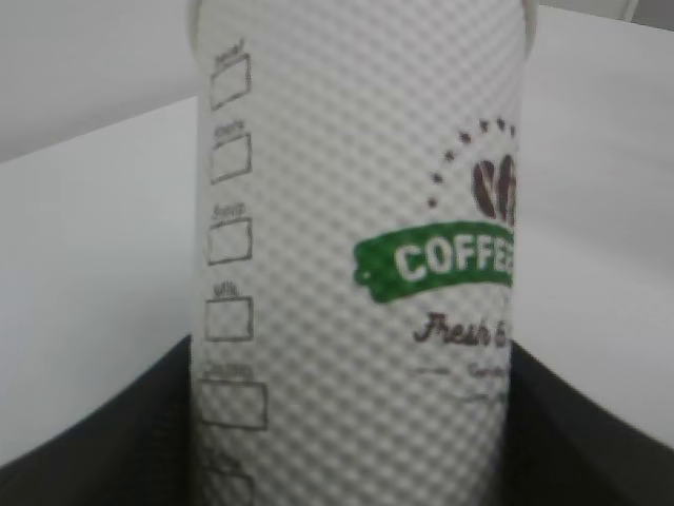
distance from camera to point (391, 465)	7 cm
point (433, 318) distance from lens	8 cm
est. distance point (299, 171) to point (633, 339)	17 cm
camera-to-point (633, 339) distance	19 cm
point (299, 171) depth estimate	8 cm
